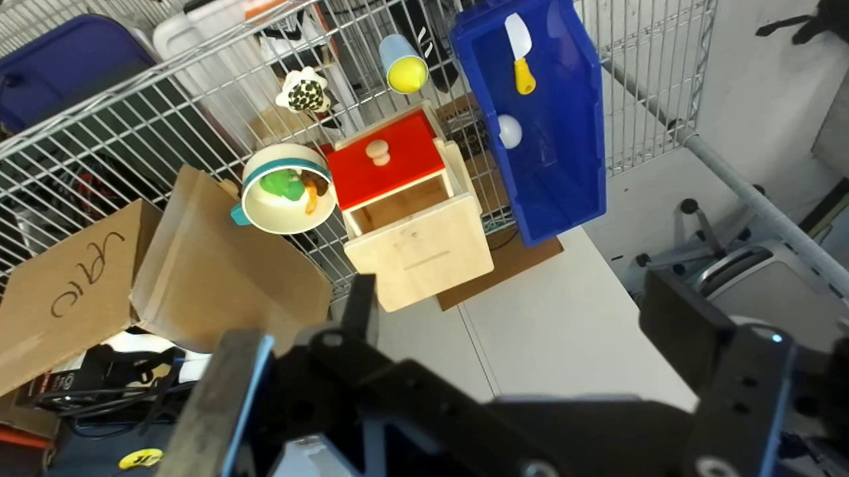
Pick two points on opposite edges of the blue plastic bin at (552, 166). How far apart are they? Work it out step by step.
Physical size ≈ 13.5 cm
Edge pixels: (488, 130), (601, 90)
Apparent size = √((601 − 488)² + (130 − 90)²) = 120 px
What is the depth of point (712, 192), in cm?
230.5
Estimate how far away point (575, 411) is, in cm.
9.3
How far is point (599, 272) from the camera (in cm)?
146.8
